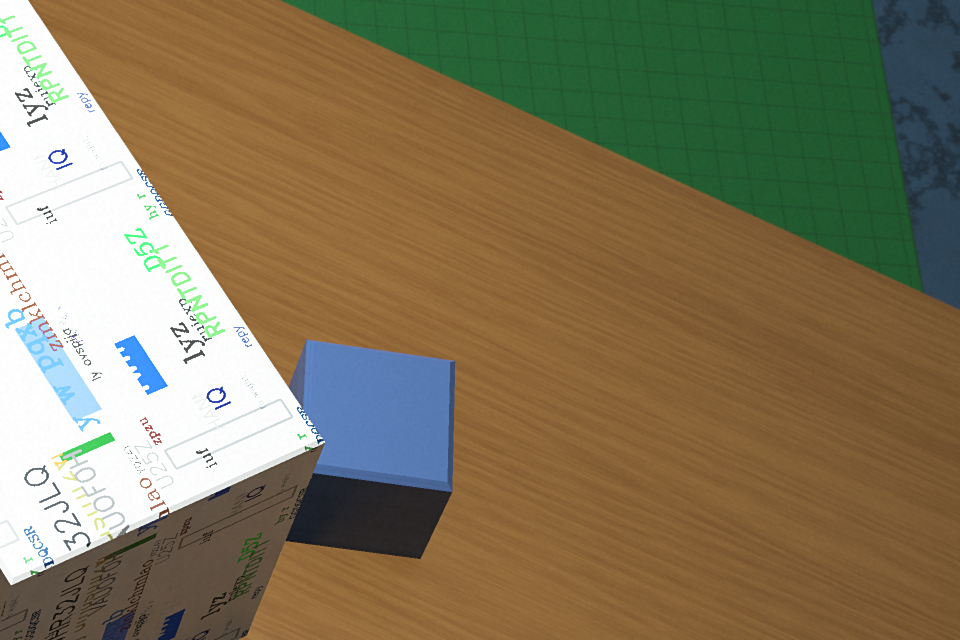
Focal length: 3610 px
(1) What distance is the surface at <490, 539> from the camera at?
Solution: 73.1 cm
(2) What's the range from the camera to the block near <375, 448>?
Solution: 70.0 cm
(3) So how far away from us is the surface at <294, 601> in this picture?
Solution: 71.2 cm
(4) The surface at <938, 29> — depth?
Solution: 252.1 cm
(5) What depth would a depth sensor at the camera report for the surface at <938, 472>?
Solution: 76.6 cm
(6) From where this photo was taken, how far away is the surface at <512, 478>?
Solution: 74.0 cm
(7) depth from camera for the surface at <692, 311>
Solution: 77.3 cm
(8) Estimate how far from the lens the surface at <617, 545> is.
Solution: 73.7 cm
